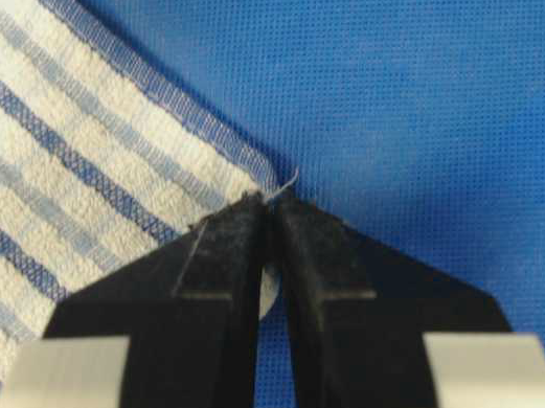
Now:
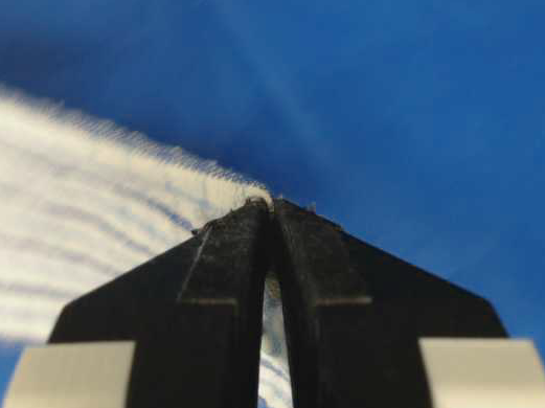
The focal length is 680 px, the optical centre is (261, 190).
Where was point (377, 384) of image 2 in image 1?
on the gripper
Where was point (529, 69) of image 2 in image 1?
out of view
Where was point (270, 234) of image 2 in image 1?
on the gripper
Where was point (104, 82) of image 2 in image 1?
out of view
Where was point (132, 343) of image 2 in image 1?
on the gripper
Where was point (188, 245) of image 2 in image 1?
on the gripper
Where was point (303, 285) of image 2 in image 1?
on the gripper
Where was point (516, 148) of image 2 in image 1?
out of view
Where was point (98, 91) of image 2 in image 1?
out of view
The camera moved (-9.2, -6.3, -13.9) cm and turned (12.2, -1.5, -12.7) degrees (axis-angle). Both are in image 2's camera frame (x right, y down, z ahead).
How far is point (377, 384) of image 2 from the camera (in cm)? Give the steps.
Match in image 1: it moves with the camera, so can't triangulate
Depth ≈ 7.8 cm
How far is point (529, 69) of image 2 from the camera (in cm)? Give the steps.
Match in image 1: out of view, so can't triangulate
Depth ≈ 34.8 cm
